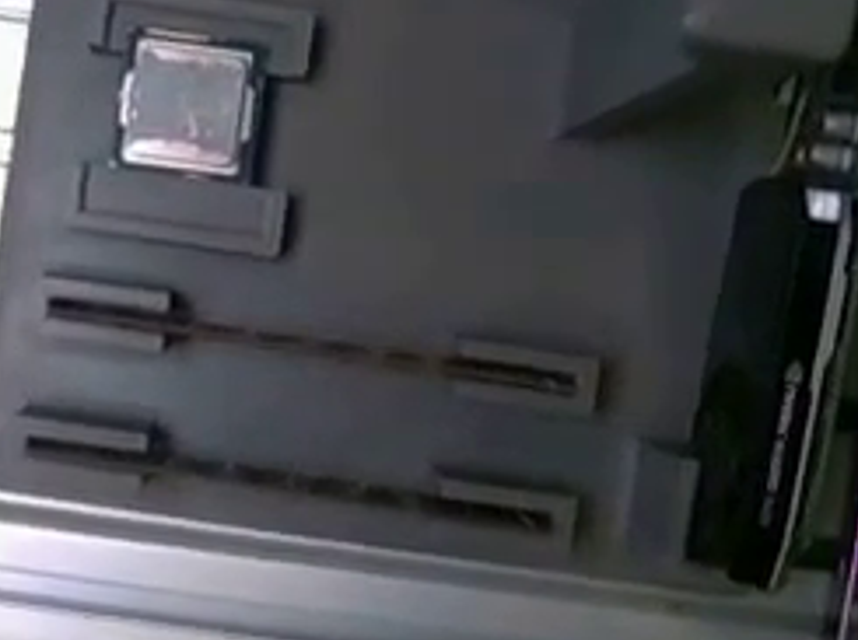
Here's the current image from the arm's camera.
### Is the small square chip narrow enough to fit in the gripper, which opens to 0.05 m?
Yes

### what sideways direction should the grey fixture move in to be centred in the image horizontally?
left

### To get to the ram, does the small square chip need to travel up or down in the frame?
down

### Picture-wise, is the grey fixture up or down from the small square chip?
down

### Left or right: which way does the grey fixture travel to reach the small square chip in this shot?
left

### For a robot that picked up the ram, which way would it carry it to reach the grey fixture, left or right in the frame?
right

